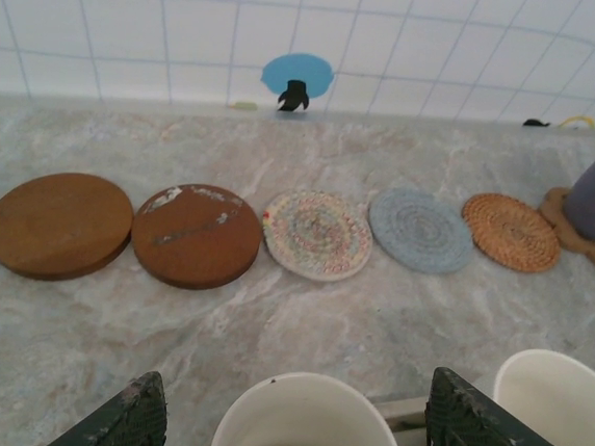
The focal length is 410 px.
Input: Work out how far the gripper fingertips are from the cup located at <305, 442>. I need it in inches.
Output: roughly 6.6 inches
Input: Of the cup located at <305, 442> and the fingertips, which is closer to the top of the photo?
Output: the fingertips
